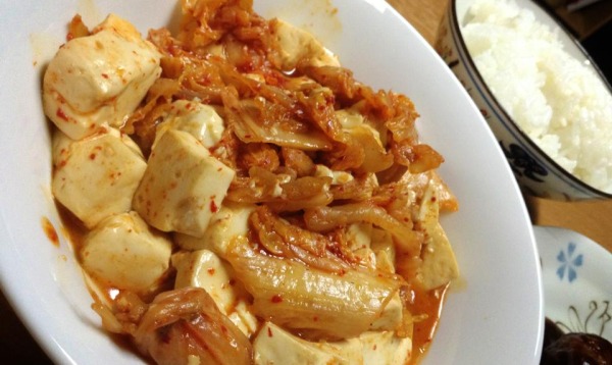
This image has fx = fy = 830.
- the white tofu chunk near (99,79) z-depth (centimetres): 28.4
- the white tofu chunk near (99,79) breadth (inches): 1.3
